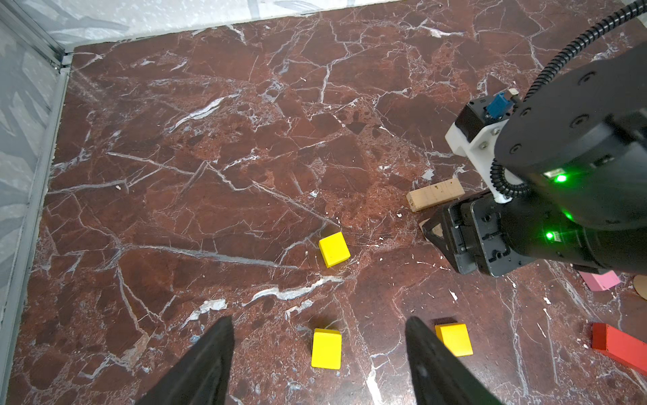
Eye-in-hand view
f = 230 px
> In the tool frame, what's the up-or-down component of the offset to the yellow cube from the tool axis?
Down: 14.9 centimetres
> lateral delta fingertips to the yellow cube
Right: 0.6 centimetres
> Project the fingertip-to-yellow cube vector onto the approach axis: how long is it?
Roughly 8.8 centimetres
